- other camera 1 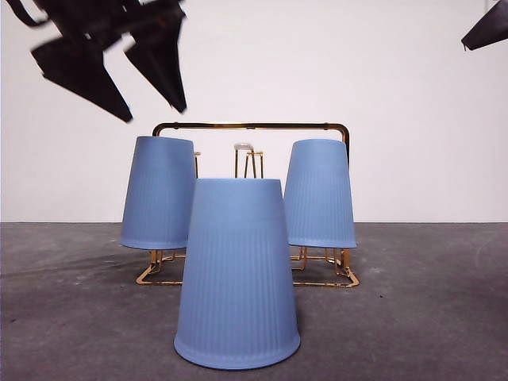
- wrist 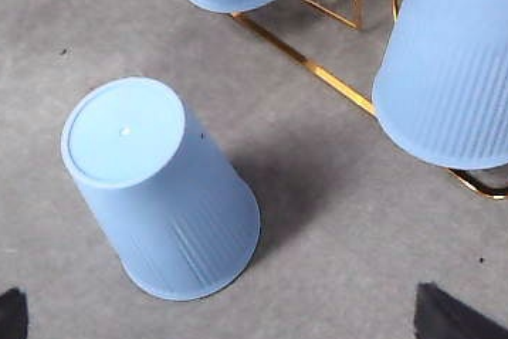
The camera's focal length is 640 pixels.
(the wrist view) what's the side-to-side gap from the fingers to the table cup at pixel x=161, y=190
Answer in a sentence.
The side-to-side move that centers the gripper on the table cup at pixel x=161, y=190 is 2.5 cm to the left.

